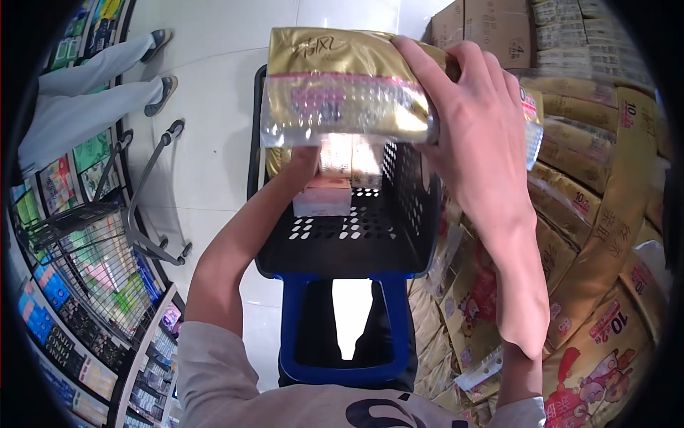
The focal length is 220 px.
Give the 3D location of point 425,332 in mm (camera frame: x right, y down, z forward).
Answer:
(299, 423, 697)

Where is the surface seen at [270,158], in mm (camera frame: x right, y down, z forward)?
(-164, -132, 456)

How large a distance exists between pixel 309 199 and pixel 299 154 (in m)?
0.19

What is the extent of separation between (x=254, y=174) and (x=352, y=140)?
0.30 meters

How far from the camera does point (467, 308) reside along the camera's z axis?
1.539 ft

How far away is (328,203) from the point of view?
22.90 inches

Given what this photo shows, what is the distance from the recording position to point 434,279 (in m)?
0.67

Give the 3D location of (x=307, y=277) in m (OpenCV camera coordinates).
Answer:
(-0.080, 0.131, 0.465)

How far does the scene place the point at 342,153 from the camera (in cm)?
59.3

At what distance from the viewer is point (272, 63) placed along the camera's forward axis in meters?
0.12

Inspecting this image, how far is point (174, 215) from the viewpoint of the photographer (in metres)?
1.05

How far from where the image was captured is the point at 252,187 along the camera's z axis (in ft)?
1.34

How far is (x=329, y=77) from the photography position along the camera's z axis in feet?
0.42

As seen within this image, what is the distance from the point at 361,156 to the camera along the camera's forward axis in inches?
24.02
